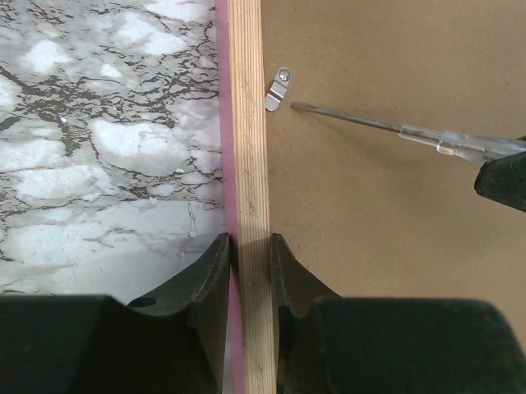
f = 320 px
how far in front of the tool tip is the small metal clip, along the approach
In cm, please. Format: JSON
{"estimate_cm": 5.6}
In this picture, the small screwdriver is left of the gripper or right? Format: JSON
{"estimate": "right"}
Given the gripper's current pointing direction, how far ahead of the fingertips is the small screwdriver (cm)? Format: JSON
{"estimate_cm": 1.0}
